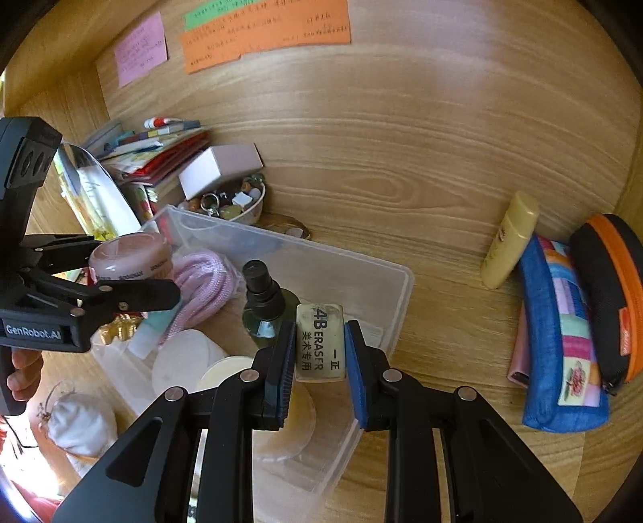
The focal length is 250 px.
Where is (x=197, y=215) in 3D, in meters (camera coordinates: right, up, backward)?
(-0.118, 0.051, -0.218)

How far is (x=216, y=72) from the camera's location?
0.662 ft

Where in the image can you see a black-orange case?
(611, 290)

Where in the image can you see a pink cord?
(201, 282)

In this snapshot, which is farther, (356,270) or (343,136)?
(343,136)

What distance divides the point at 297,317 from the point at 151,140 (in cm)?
27.8

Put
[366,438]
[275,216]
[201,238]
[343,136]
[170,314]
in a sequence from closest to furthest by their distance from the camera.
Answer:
[366,438] < [170,314] < [343,136] < [201,238] < [275,216]

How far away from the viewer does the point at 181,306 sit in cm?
19.9

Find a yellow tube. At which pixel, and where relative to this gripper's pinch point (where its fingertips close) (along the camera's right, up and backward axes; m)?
(510,237), offset (0.171, 0.063, -0.041)

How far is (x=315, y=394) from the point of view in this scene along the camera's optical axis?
172 mm

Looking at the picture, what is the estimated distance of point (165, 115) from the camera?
0.264m

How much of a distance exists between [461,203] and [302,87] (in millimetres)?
200

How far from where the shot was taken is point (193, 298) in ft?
0.694

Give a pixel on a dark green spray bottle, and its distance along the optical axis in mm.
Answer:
(265,310), 143 mm

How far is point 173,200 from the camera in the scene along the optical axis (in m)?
0.258

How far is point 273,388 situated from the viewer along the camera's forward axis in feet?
0.235

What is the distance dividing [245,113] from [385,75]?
16.0cm

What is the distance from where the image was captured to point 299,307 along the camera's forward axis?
0.125 metres

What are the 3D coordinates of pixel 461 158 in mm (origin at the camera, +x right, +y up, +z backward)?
(136, 103, -189)

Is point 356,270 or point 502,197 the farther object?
point 502,197

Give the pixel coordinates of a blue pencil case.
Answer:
(559, 334)
